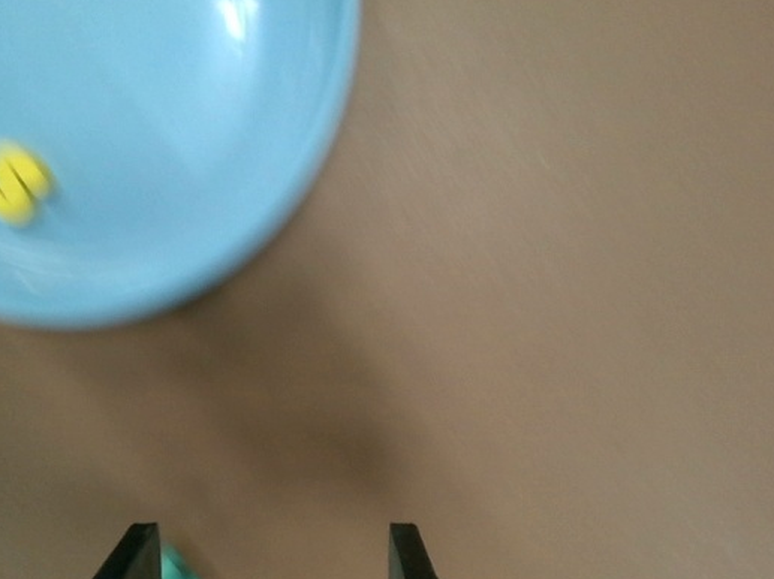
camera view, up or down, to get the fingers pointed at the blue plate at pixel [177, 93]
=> up
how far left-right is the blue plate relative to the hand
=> left: 3.5 cm
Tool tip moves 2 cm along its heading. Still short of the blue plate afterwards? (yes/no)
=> yes
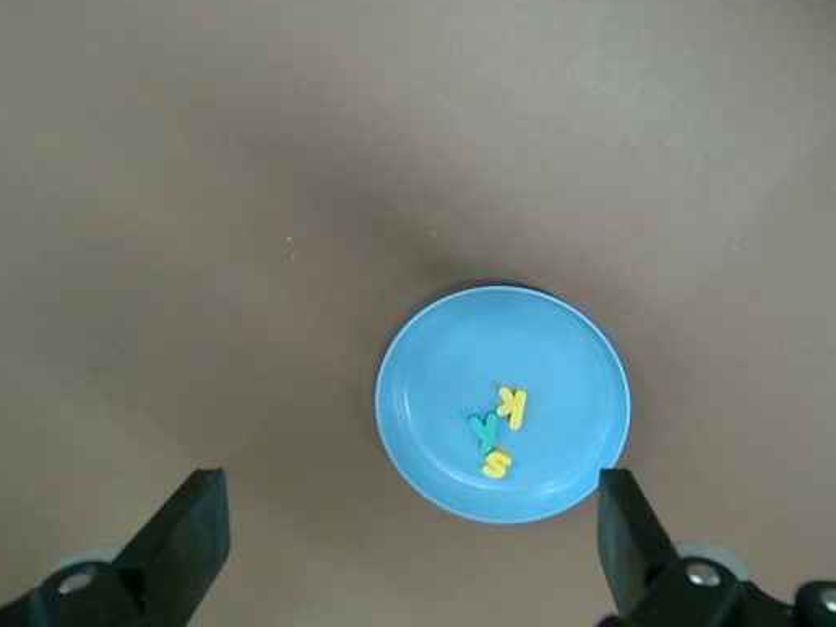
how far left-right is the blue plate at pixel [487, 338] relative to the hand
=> right: 3.6 cm
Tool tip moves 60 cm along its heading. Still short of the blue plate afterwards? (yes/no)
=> no
